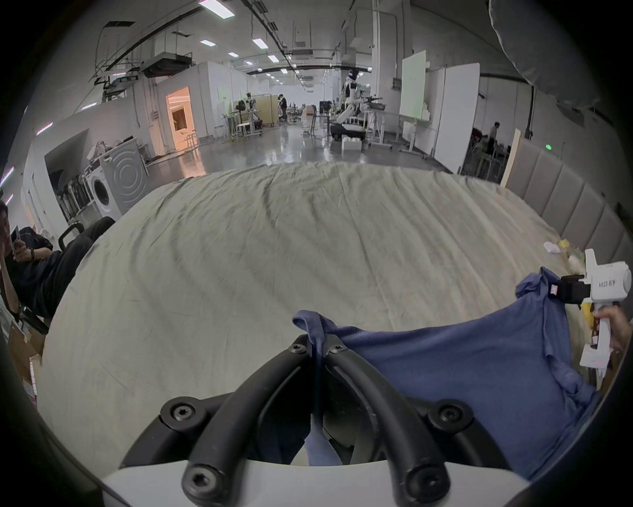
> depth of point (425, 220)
Point (425, 220) sits about 38.4 cm away.
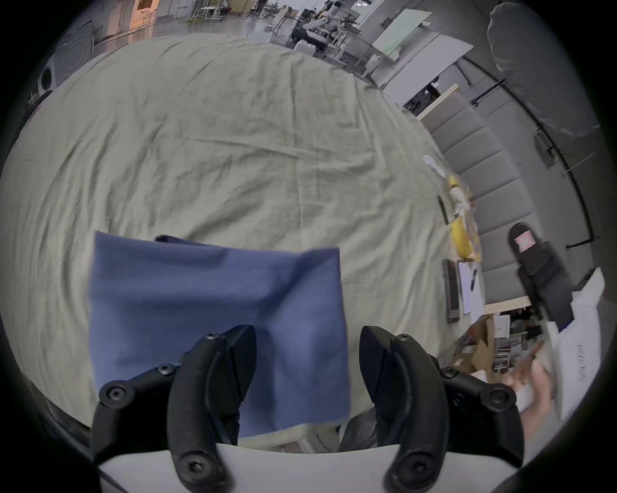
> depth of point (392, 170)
Point (392, 170) sits about 37.0 cm away.
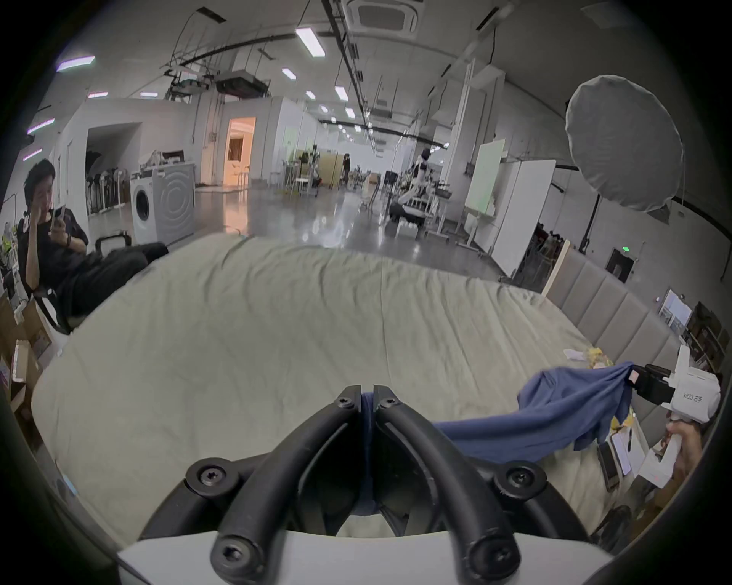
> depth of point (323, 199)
Point (323, 199) sits about 498.9 cm away.
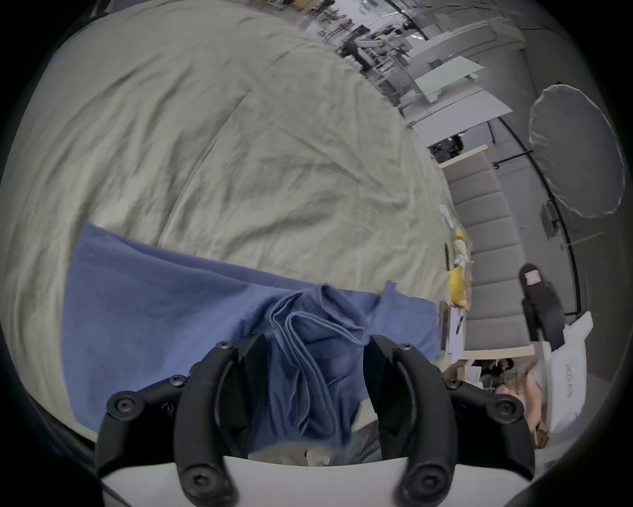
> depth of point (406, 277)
Point (406, 277) sits about 32.0 cm away.
